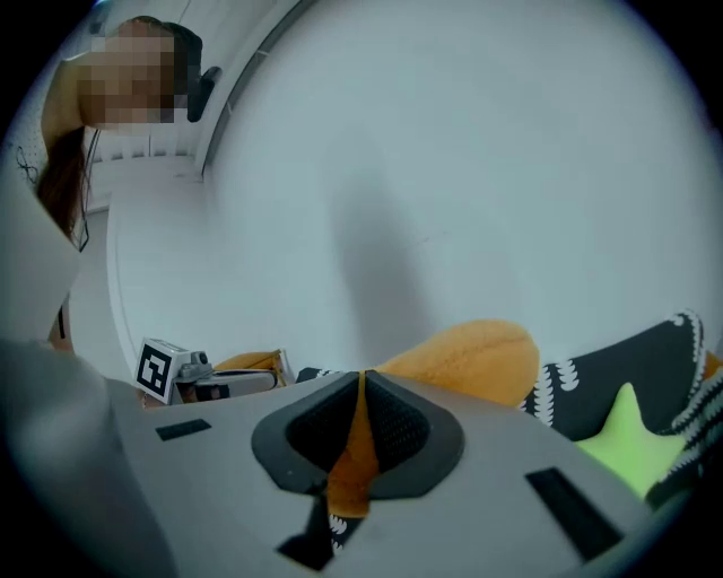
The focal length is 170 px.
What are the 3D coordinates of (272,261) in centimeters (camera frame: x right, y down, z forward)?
(-44.3, -14.0, 78.0)

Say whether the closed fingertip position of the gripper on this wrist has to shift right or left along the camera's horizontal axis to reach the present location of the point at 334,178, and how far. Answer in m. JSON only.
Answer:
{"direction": "left", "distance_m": 0.081}

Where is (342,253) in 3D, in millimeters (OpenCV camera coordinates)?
(-64, -116, 535)

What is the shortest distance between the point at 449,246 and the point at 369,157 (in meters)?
0.32

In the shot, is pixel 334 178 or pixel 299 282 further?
pixel 299 282

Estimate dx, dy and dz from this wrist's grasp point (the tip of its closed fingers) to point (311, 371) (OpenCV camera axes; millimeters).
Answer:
(-246, 351, 666)

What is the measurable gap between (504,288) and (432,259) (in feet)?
0.58

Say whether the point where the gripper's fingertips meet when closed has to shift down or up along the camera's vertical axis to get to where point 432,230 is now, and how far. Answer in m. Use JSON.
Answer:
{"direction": "up", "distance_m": 0.191}

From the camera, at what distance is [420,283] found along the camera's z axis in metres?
0.42

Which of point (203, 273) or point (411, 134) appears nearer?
point (411, 134)

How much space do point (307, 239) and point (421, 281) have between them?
0.44 m

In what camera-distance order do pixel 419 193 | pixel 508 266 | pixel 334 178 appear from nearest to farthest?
pixel 508 266, pixel 419 193, pixel 334 178

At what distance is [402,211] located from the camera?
1.307ft

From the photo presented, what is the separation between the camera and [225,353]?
3.863ft

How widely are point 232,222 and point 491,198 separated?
1408 millimetres

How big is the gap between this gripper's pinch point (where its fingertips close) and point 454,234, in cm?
36.6

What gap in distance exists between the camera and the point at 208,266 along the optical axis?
120.5 centimetres

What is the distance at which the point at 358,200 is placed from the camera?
0.46m

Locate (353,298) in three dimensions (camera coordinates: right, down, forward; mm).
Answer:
(-32, 29, 555)

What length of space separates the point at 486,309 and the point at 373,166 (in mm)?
463

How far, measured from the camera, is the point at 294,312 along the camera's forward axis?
2.552ft

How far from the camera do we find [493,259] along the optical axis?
1.027 ft

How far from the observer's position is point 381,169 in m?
0.40

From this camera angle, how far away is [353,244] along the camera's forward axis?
504mm

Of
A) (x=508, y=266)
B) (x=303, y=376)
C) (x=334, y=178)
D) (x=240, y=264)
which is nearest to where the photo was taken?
(x=508, y=266)

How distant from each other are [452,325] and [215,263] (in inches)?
71.36

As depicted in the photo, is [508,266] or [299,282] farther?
[299,282]
